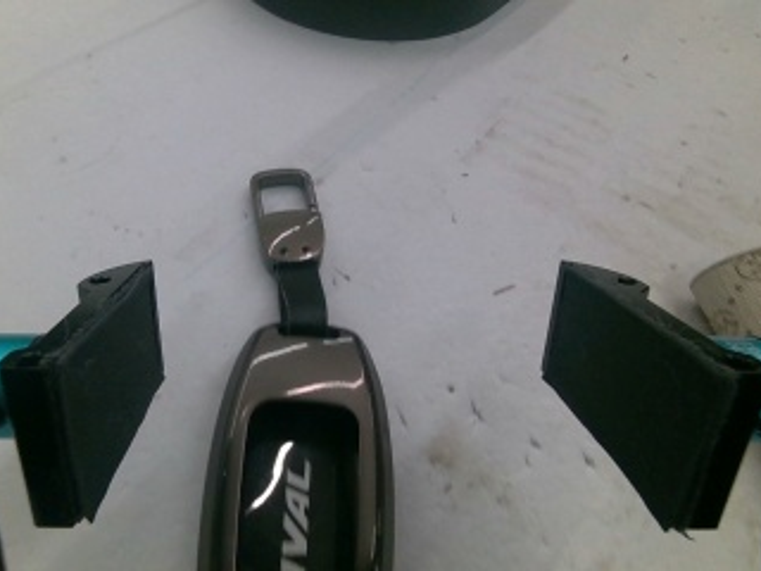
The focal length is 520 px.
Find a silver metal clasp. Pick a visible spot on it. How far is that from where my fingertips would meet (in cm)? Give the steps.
Where the fingertips would meet: pixel (350, 319), depth ≈ 11.4 cm
Silver metal clasp: pixel (291, 229), depth ≈ 16.0 cm
Forward = object depth − fingertip depth = 16.0 − 11.4 = 4.6 cm
Right of the fingertips ≈ -1.4 cm
Down from the fingertips ≈ -2.5 cm
Distance = √(forward² + right² + down²) = √(4.6² + (-1.4)² + (-2.5)²) = 5.4 cm
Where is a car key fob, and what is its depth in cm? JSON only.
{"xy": [298, 503], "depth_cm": 10.8}
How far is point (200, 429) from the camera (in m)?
0.13
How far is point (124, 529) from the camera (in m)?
0.12
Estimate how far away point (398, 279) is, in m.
0.16
